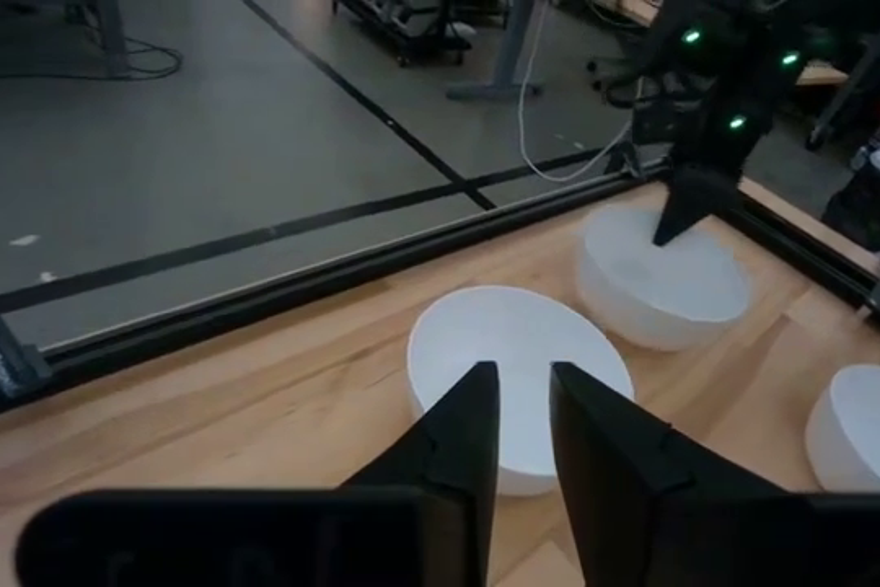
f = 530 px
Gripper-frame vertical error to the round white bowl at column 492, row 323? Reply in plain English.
It's 10 cm down.

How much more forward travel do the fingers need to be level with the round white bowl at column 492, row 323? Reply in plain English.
28 cm along the approach axis.

